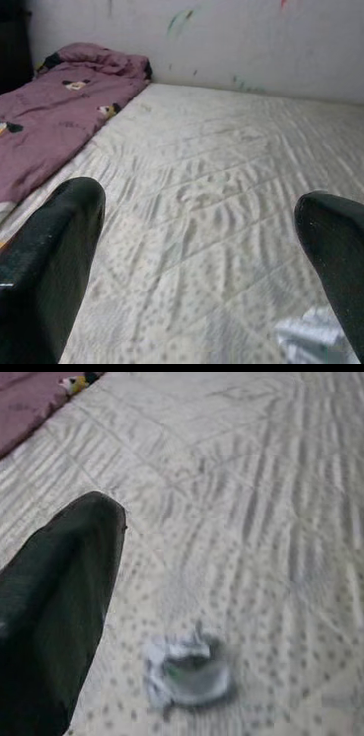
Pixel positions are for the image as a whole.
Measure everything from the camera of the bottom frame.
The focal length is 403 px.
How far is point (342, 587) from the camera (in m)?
0.46
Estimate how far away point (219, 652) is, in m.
0.41
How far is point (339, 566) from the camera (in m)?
0.49
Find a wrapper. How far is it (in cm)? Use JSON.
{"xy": [188, 674], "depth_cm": 35.1}
